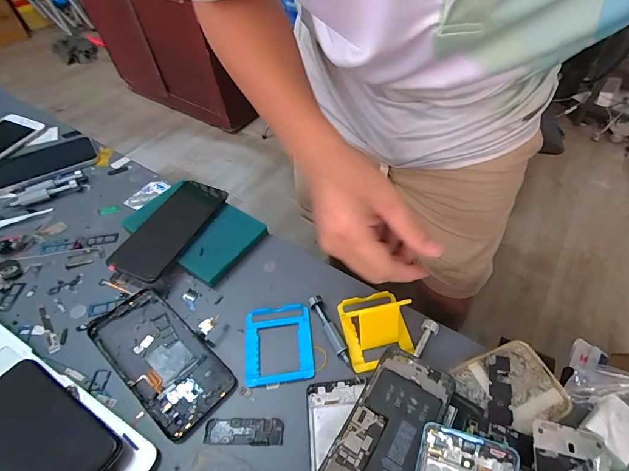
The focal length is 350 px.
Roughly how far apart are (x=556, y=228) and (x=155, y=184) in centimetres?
147.5

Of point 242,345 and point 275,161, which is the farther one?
point 275,161

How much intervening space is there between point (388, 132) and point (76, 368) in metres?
0.455

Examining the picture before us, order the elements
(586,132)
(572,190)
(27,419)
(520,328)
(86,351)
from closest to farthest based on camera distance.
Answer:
(27,419) < (86,351) < (520,328) < (572,190) < (586,132)

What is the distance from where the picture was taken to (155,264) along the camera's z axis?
0.442 m

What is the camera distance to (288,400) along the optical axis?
1.179ft

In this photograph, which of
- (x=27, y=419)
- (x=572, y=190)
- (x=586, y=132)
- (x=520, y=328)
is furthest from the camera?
(x=586, y=132)

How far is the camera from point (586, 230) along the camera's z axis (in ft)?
4.517

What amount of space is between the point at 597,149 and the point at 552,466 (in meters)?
1.939

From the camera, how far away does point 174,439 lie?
343 mm

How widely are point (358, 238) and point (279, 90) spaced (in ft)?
0.577

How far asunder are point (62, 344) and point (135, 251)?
0.398 ft

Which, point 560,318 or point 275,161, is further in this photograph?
point 275,161

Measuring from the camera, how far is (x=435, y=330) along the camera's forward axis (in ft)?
1.251

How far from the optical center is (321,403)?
0.350 m

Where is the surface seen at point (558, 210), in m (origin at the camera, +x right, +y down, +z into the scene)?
(1.057, -0.107, 1.432)

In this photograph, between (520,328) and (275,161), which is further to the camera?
(275,161)

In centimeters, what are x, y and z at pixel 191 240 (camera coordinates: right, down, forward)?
(-15.4, 0.6, 46.6)

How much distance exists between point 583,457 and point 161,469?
1.216 feet

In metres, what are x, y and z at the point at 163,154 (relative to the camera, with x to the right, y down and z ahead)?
(-0.716, -0.391, 1.778)

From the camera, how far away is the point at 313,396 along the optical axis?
13.98 inches

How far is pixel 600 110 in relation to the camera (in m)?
1.735

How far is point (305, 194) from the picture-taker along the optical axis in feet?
2.341
